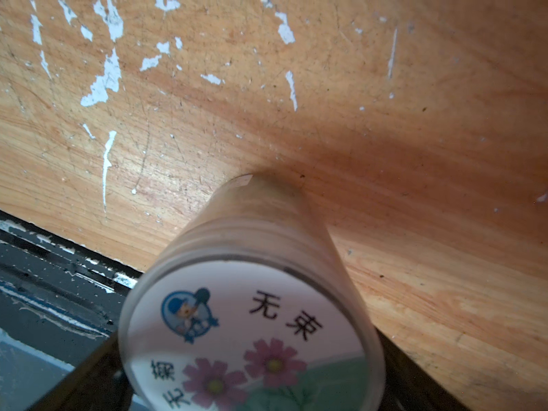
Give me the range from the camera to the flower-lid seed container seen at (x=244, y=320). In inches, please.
Approximately 2.5 inches.
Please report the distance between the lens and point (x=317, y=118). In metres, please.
The camera is 0.132 metres from point (x=317, y=118).
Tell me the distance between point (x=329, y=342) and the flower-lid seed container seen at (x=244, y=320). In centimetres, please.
Estimated: 2.4 centimetres.
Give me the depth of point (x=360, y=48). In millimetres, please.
Point (x=360, y=48) sits about 122 millimetres away.
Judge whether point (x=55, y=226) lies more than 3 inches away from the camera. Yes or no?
Yes.
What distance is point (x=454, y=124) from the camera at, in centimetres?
13.3 centimetres, roughly.
